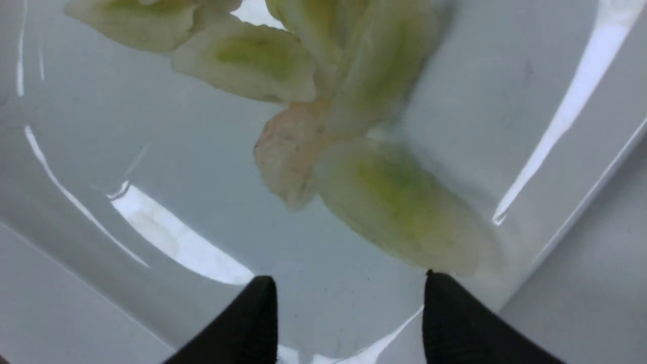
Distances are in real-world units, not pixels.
Next, the distance between the spot at pixel column 632, row 130 and the spot at pixel column 271, row 54.
4.6 inches.

Tell me how far into the scene the spot at pixel column 177, row 284 sits, measured from the camera.
8.0 inches.

Please tell me the depth of the spot at pixel column 632, row 130 as seen from the camera.
5.5 inches.

If you measured from the camera, would the spot at pixel column 271, row 54 or the spot at pixel column 210, row 299 be closer?
The spot at pixel column 271, row 54.

